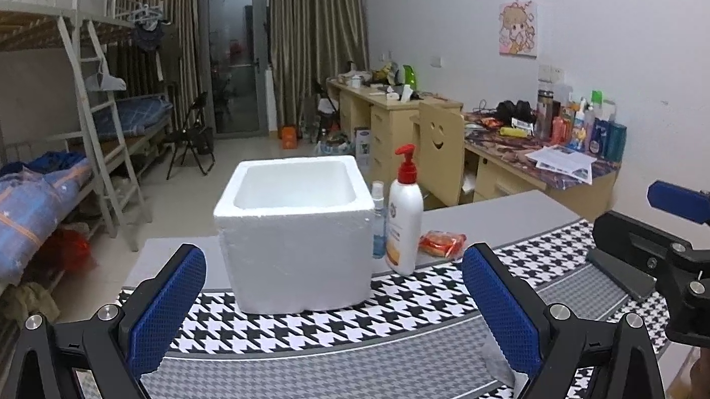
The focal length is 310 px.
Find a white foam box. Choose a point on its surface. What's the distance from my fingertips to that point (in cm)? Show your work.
Where the fingertips would meet: pixel (332, 235), depth ≈ 13.1 cm
White foam box: pixel (292, 221), depth ≈ 32.3 cm
Ahead = object depth − fingertip depth = 32.3 − 13.1 = 19.2 cm
Right of the fingertips ≈ -4.2 cm
Down from the fingertips ≈ 3.6 cm
Straight-line distance = √(ahead² + right² + down²) = √(19.2² + (-4.2)² + 3.6²) = 20.0 cm
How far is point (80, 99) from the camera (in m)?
1.275
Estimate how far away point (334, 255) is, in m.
0.344
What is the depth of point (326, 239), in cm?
33.5
